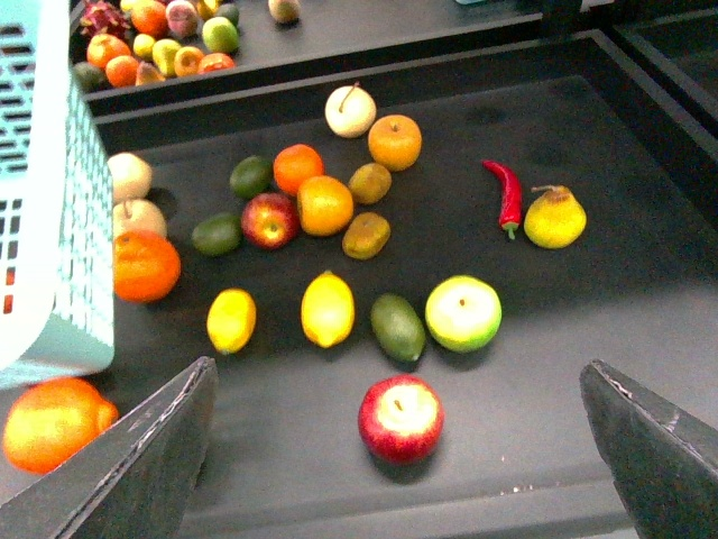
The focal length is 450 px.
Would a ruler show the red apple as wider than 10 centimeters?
no
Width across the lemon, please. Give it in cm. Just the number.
6.4
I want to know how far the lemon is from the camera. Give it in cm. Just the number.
52.3
